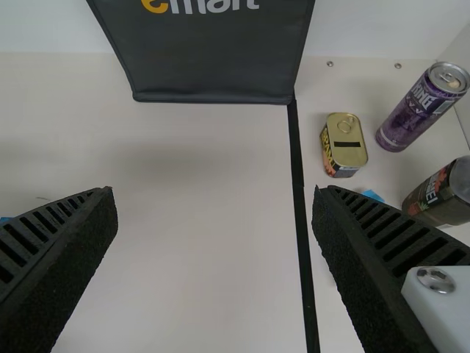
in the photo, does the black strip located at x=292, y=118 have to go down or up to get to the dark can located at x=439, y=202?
down

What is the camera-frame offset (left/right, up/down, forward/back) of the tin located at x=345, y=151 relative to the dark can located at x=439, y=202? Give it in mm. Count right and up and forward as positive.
[-92, +73, +82]

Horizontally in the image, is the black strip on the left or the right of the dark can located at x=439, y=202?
left

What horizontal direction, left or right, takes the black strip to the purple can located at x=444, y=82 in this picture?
right

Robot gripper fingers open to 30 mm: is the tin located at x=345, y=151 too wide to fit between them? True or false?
True

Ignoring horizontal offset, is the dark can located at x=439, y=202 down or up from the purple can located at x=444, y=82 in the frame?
down

